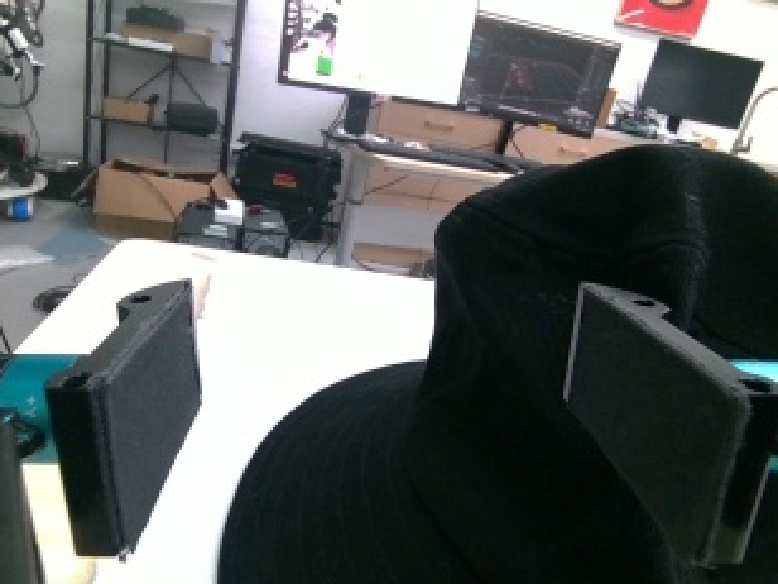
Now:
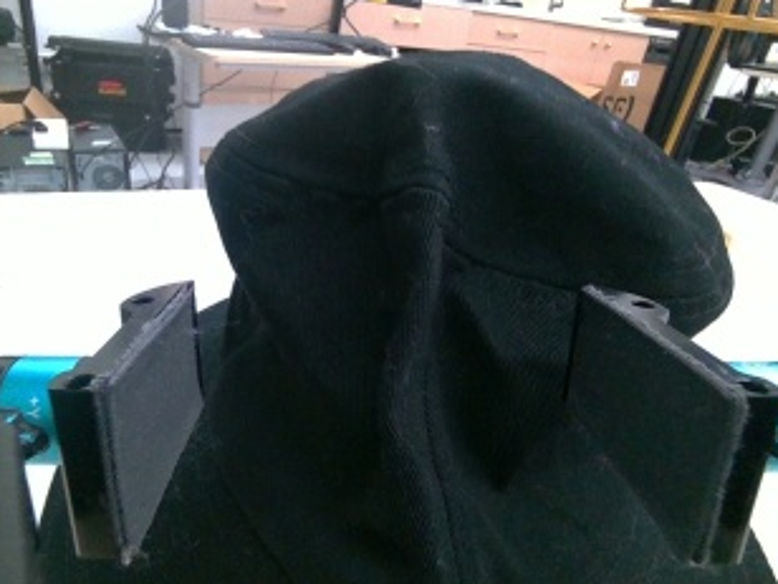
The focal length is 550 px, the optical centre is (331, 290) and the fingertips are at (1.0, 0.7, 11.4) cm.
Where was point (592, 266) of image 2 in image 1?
out of view
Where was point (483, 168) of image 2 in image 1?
[730, 246]
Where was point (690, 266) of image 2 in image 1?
out of view
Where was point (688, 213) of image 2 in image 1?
out of view
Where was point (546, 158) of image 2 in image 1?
out of view
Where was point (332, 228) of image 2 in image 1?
[564, 283]
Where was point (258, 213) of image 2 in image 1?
[497, 262]
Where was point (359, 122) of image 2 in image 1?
[607, 194]
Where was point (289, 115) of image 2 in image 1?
[538, 183]
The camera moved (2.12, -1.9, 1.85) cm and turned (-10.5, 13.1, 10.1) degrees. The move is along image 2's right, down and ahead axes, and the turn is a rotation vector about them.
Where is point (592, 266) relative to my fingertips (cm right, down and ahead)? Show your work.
Match in image 1: out of view, so can't triangulate
Estimated depth ≈ 10.6 cm
Right of the camera = (x - centre x) × depth / focal length = (592 - 331) × 10.6 / 550 = 5.0 cm
Down from the camera = (y - centre y) × depth / focal length = (266 - 290) × 10.6 / 550 = -0.5 cm
From the fingertips = (right, down, depth) - fingertips = (5.0, -0.5, 10.6) - (1.0, 0.7, 11.4) = (4.0, -1.2, -0.8) cm
Between the fingers? maybe
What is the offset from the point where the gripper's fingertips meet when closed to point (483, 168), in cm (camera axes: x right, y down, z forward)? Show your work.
Match in image 1: (730, 246)
Lens distortion: small
Corrected for the turn = (730, 246) rotated by (10.5, -13.1, -10.1) degrees = (554, 100)
Parallax in x = 554 - 483 = 71 px
Pixels from centre = 554 - 331 = 223 px
Depth = (focal length × move right - pixels from centre × move ahead) / parallax = (550 × 2.12 - 223 × 1.85) / 71 = (1166 - 412.55) / 71 = 753.45 / 71 = 10.6 cm
Right of the camera = (x - centre x) × depth / focal length = (483 - 331) × 10.6 / 550 = 2.9 cm
Down from the camera = (y - centre y) × depth / focal length = (168 - 290) × 10.6 / 550 = -2.4 cm
From the fingertips = (right, down, depth) - fingertips = (2.9, -2.4, 10.6) - (1.0, 0.7, 11.4) = (1.9, -3.1, -0.8) cm
Between the fingers? no
